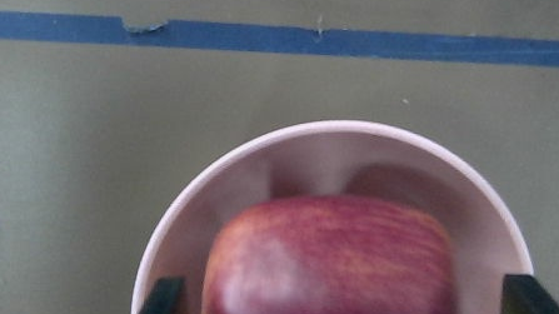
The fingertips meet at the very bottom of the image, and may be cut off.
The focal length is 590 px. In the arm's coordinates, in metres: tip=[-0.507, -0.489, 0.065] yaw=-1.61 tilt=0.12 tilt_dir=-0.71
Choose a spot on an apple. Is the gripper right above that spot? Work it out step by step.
Apple: at (328, 298)
Going straight down, the gripper lands at: (337, 287)
Gap right in the image: about -0.003 m
Gap up in the image: about -0.003 m
Image right, in the arm's axes = (cos(yaw), sin(yaw)) = (cos(-1.61), sin(-1.61)) = (-0.039, -0.999)
Image up, in the arm's axes = (-sin(yaw), cos(yaw)) = (0.999, -0.039)
Move = gap right * image right + gap up * image up = -0.003 * (-0.039, -0.999) + (-0.003) * (0.999, -0.039) = (-0.003, 0.003) m
New position = tip + move = (-0.507, -0.489) + (-0.003, 0.003) = (-0.510, -0.486) m
Length of the move = sqrt((-0.003)^2 + 0.003^2) = 0.004 m
Lined up (within 0.02 m)? 0.004 < 0.02, so yes
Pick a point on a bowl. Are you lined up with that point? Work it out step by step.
Bowl: at (333, 155)
Going straight down, the gripper lands at: (337, 287)
Gap right in the image: about 0.005 m
Gap up in the image: about 0.033 m
Image right, in the arm's axes = (cos(yaw), sin(yaw)) = (cos(-1.61), sin(-1.61)) = (-0.039, -0.999)
Image up, in the arm's axes = (-sin(yaw), cos(yaw)) = (0.999, -0.039)
Move = gap right * image right + gap up * image up = 0.005 * (-0.039, -0.999) + 0.033 * (0.999, -0.039) = (0.033, -0.006) m
New position = tip + move = (-0.507, -0.489) + (0.033, -0.006) = (-0.474, -0.495) m
Length of the move = sqrt(0.033^2 + (-0.006)^2) = 0.034 m
Lined up (within 0.02 m)? 0.034 >= 0.02, so no
